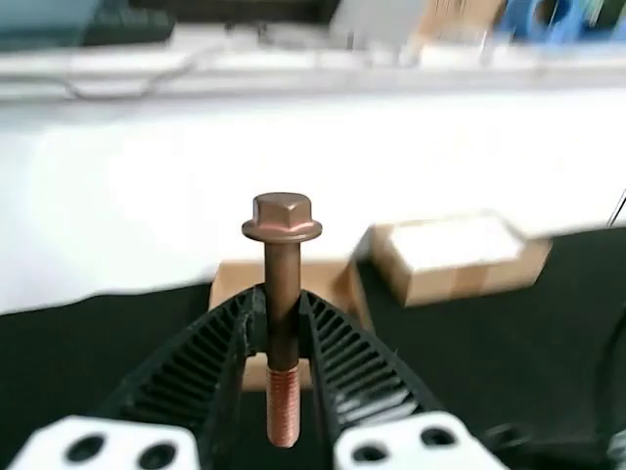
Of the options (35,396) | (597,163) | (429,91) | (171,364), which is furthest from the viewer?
(597,163)

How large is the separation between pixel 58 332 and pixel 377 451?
1.462 ft

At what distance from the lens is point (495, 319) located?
1.745 ft

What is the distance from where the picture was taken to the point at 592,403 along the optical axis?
445 millimetres

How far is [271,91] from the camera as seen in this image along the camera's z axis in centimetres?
45.5

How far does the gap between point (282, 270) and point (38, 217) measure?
16.17 inches

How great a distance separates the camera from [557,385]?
45.9 centimetres

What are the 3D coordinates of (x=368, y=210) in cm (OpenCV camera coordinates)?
(8.4, -2.5, 57.9)

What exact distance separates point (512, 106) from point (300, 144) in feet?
0.92

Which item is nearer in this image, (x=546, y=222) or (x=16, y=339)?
(x=16, y=339)

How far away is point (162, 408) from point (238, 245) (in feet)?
1.52

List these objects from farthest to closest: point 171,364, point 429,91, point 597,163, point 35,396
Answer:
point 597,163, point 429,91, point 35,396, point 171,364

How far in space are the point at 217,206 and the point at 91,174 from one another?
0.433 ft

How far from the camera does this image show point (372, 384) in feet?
0.28

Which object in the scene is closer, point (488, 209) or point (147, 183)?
point (147, 183)

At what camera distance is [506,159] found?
613 mm

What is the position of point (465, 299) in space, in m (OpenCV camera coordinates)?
(0.202, 0.088, 0.558)

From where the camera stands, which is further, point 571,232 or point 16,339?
point 571,232

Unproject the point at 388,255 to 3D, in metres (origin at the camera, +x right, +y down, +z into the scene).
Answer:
(0.108, 0.033, 0.567)

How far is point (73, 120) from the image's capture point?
40.5 cm

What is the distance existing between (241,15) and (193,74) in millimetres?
123

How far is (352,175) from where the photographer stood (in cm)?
54.4

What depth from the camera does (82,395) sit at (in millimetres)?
382
